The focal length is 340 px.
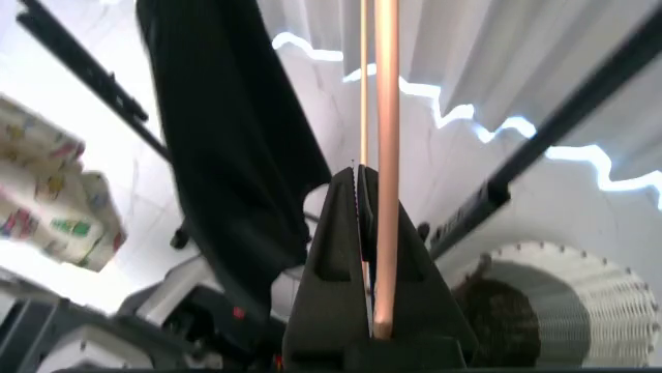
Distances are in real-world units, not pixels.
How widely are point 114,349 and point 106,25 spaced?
1642mm

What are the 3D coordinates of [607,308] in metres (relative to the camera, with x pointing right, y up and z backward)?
(0.565, -0.247, -0.667)

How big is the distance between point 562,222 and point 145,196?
1.45 meters

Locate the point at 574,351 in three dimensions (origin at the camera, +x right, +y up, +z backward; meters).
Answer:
(0.518, -0.349, -0.696)

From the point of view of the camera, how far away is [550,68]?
945 millimetres

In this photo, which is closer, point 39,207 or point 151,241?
point 39,207

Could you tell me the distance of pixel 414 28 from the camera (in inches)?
38.58

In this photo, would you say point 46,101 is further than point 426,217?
Yes

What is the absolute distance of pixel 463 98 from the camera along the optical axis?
1.17 meters

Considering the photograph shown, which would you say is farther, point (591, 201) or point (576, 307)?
point (591, 201)

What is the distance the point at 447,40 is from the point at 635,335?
829 mm

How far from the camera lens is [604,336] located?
0.65 meters

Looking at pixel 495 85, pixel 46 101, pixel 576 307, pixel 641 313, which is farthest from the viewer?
pixel 46 101

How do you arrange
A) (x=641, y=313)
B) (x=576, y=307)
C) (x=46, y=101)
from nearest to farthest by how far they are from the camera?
(x=641, y=313) < (x=576, y=307) < (x=46, y=101)

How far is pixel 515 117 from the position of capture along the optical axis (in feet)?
3.75

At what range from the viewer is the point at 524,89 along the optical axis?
1045 mm

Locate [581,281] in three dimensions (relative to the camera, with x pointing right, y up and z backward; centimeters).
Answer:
(54.5, -20.4, -71.1)

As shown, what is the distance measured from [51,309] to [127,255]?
2.588 ft

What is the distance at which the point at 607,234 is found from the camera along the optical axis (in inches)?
42.34

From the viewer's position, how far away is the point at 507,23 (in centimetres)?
87.7

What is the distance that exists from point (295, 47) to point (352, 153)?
517mm

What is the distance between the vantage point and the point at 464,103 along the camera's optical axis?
46.71 inches

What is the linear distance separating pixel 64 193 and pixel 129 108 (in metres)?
0.35
